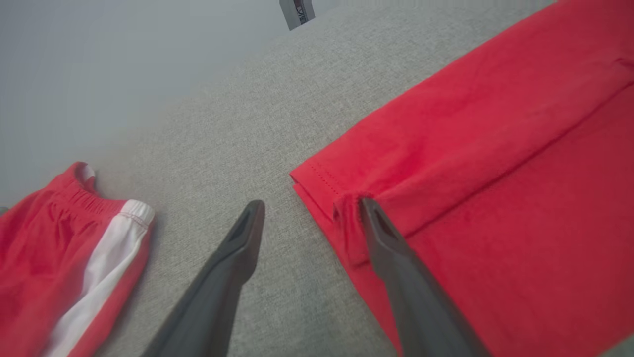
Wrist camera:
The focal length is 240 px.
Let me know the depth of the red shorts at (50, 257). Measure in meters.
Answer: 0.165 m
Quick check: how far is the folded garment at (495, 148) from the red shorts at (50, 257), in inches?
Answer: 11.6 in
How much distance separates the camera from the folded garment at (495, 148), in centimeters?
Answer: 11.8 cm
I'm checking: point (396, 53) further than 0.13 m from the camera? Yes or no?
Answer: Yes
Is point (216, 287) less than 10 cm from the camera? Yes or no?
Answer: Yes
